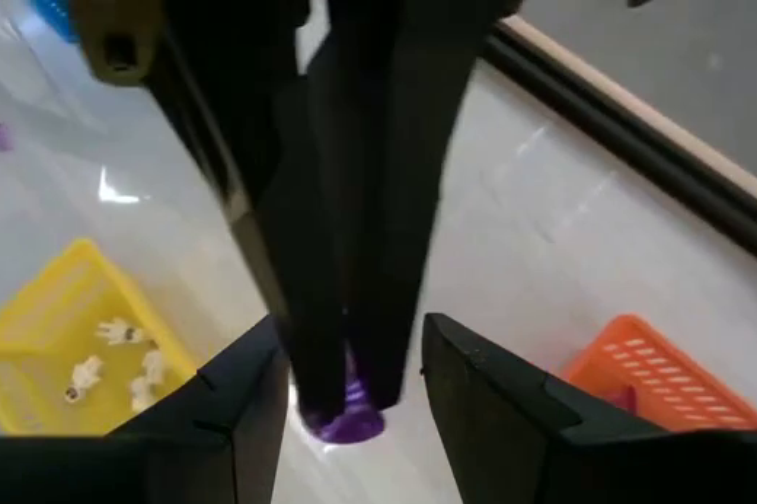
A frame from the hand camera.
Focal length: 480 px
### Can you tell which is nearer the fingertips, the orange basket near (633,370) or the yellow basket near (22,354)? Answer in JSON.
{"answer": "orange basket"}

